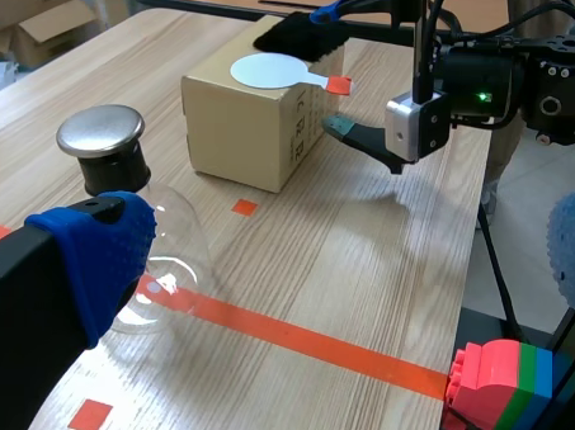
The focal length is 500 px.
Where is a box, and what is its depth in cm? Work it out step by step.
Pixel: (250, 136)
Endpoints: (209, 58), (293, 169)
Size in pixels = √((293 - 209)² + (169 - 58)²) = 139 px
True size ≈ 13.2 cm
Depth = focal length × true size / size in pixels = 500 × 13.2 / 139 = 47.5 cm
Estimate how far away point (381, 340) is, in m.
0.36
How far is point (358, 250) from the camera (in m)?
0.43
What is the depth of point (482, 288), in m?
1.32
